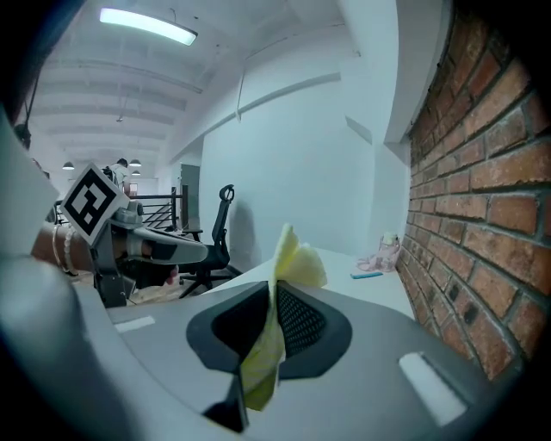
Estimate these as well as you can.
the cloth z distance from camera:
11.4 cm
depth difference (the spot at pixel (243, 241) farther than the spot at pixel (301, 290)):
138.5 cm
